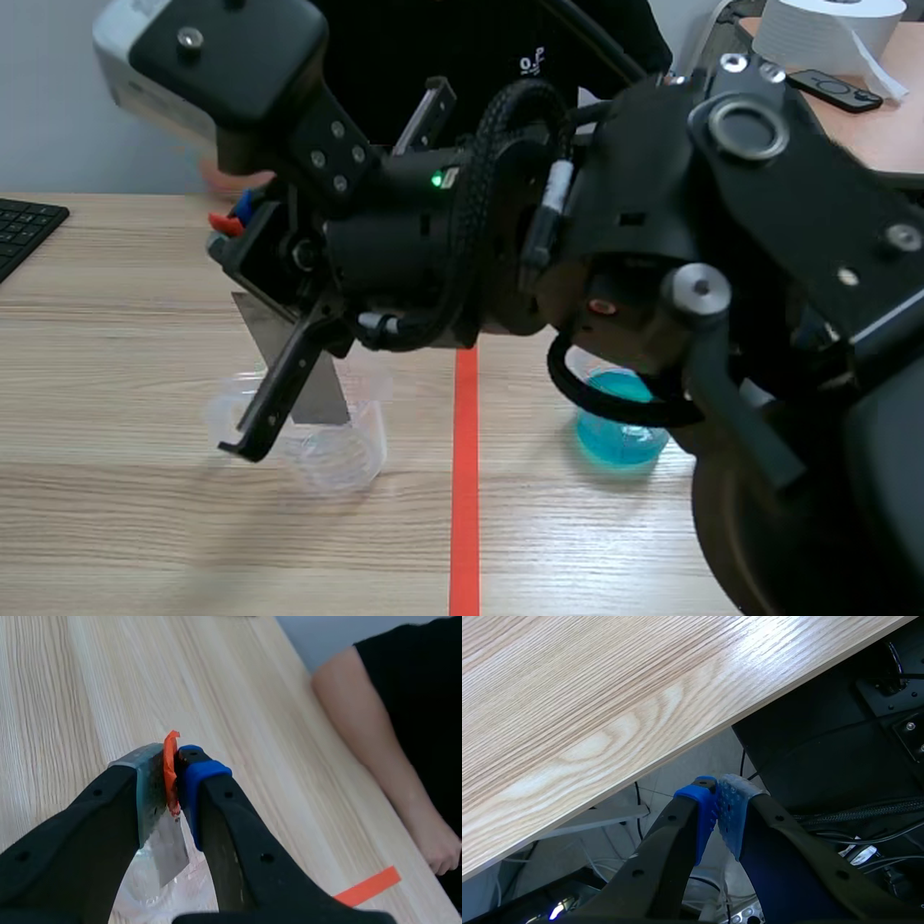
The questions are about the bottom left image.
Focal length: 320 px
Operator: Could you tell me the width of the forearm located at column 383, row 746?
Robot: Approximately 0.070 m.
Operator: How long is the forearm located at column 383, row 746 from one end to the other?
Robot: Approximately 0.288 m.
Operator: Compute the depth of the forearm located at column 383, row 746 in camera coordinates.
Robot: Approximately 0.494 m.
